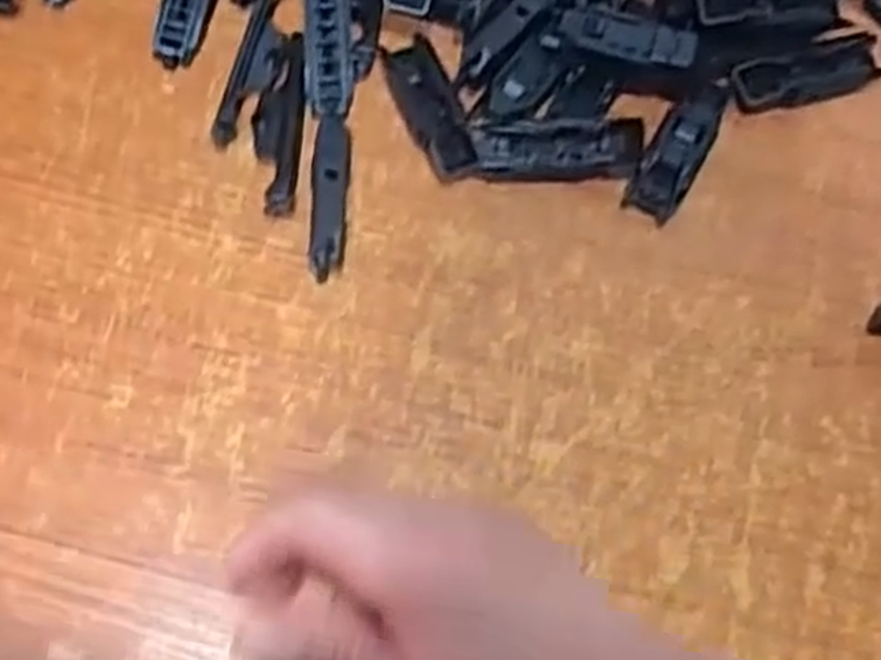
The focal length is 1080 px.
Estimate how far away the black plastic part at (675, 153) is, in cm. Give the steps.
Endpoints: (720, 81), (649, 217)
True size ≈ 6.4 cm
Size in pixels = √((720 − 649)² + (217 − 81)²) = 153 px
Depth = focal length × true size / size in pixels = 1080 × 6.4 / 153 = 45.2 cm
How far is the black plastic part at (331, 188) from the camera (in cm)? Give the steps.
Endpoints: (334, 114), (324, 282)
True size ≈ 6.8 cm
Size in pixels = √((334 − 324)² + (282 − 114)²) = 168 px
Depth = focal length × true size / size in pixels = 1080 × 6.8 / 168 = 43.7 cm
